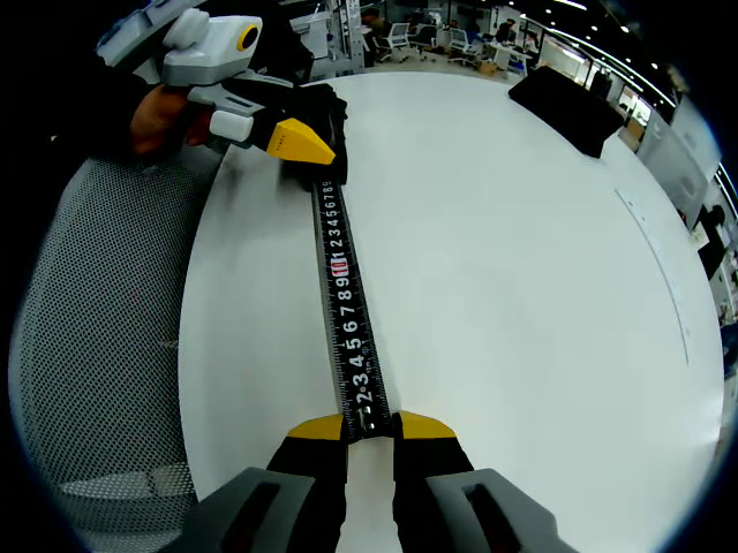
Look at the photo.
### What's the range from the camera to the spot at (419,302)? [millimetres]
155 mm

### Find the depth of the spot at (476,308). [millimetres]
152 mm

### Depth estimate for the blade at (343,301), please. [millimetres]
134 mm

### Which object lies further away from the lens, the spot at (316,373) or the spot at (368,419)?
The spot at (316,373)

